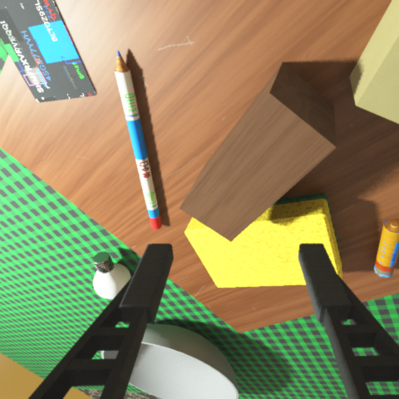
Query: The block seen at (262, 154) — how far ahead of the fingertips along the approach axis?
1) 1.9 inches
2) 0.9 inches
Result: 1
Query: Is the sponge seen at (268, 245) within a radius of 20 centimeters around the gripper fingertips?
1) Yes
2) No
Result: 1
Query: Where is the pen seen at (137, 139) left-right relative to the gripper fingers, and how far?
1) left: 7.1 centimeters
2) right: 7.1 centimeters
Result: 1
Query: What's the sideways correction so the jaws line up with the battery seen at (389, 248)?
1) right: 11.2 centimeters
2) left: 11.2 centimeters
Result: 1
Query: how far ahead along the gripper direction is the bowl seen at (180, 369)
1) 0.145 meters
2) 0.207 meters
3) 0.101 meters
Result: 2
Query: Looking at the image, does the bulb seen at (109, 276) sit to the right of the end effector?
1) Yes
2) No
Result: 2
